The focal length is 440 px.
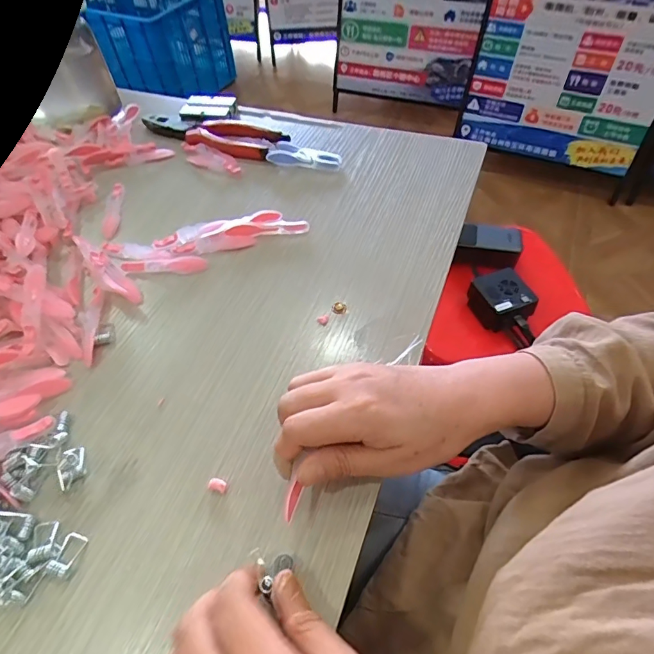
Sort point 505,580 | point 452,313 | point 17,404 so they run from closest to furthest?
point 505,580
point 17,404
point 452,313

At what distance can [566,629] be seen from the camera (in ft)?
0.574

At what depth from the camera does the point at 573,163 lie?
70.91 inches

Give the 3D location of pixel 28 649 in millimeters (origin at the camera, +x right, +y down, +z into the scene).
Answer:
(-161, 174, 235)

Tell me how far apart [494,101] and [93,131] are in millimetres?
1905

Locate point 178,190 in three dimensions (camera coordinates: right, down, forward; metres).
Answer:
(-0.166, -0.154, 0.490)

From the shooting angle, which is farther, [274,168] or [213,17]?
[213,17]

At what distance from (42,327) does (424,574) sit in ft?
1.160

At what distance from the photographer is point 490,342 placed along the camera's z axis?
2.241 feet

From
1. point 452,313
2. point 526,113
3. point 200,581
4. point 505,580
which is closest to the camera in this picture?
point 505,580

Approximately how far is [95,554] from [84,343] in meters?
0.163

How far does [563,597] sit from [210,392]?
244 mm

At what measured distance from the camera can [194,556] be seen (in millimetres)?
260

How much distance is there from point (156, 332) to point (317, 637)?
9.96 inches

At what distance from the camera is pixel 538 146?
1857 mm

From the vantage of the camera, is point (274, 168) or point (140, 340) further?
point (274, 168)

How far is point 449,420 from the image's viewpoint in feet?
0.827

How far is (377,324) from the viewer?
0.351 metres

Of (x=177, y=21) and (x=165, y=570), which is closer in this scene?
(x=165, y=570)

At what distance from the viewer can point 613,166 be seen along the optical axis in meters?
1.762

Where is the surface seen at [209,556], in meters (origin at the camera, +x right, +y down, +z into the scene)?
(-0.070, 0.136, 0.260)

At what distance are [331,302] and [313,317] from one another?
0.023 meters

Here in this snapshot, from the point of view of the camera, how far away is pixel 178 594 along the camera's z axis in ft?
0.813
